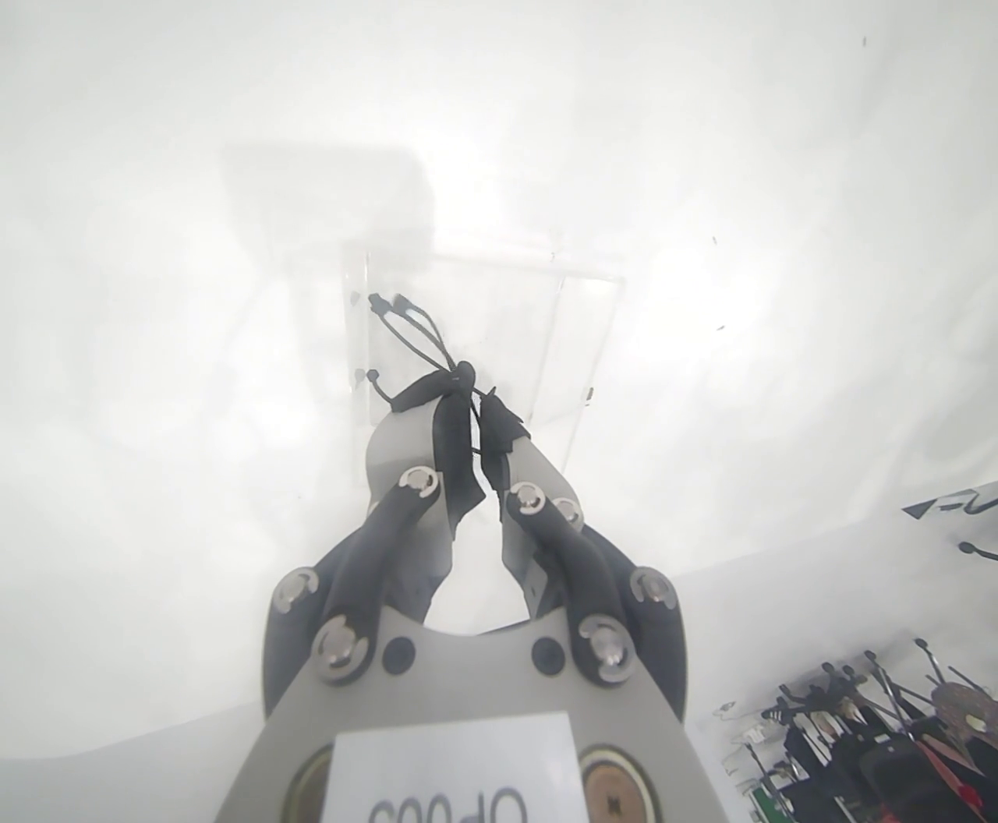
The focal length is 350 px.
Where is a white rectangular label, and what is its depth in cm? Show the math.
Location: (456, 767)
Endpoints: (329, 767), (578, 767)
Size in the image = 578 - 329 = 249 px
Actual size ≈ 3.4 cm
Depth = focal length × actual size / size in the image = 350 × 3.4 / 249 = 4.8 cm
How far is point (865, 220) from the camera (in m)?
0.170
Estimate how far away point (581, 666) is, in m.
0.057
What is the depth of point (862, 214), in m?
0.168
